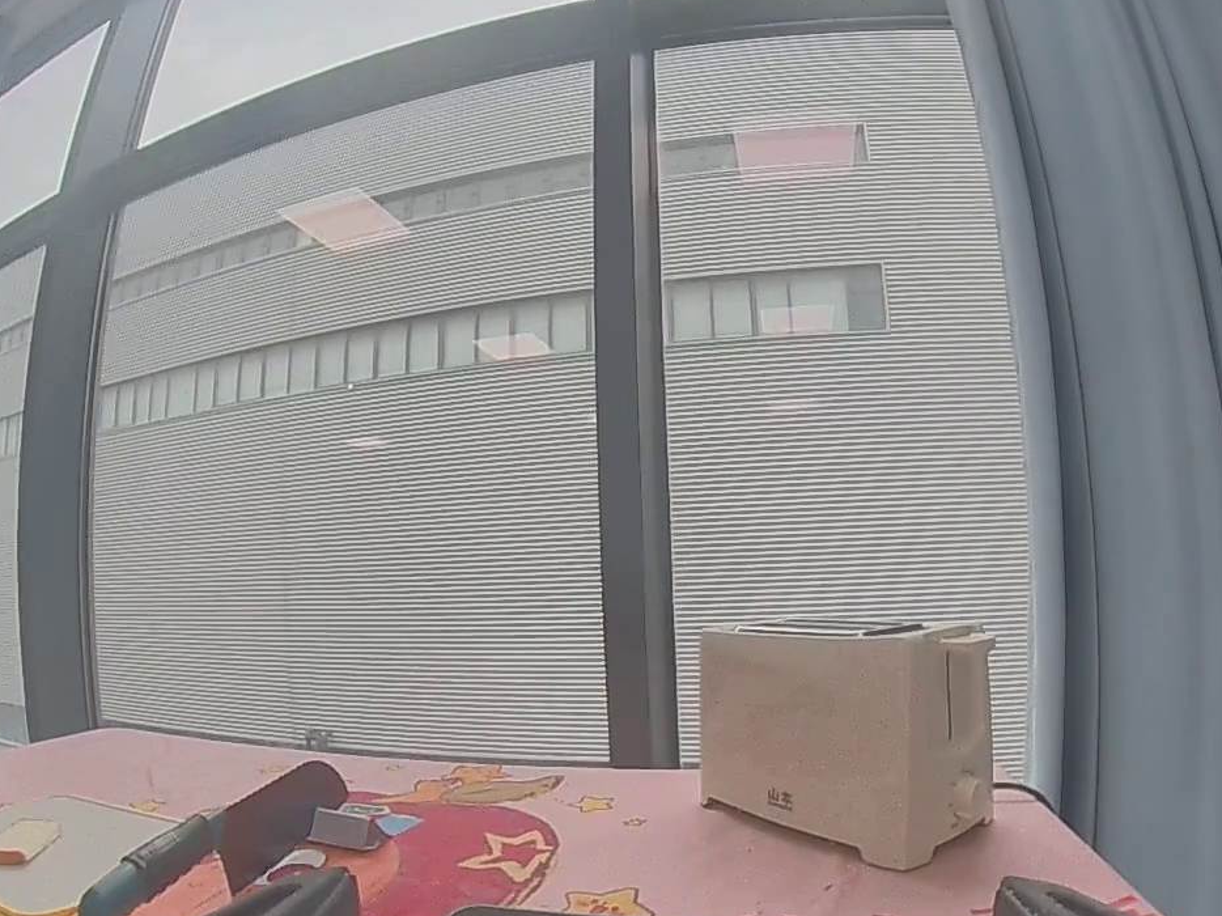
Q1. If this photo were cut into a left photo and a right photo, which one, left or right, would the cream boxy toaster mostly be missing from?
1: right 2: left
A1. 2

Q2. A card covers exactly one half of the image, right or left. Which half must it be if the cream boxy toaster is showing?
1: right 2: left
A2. 2

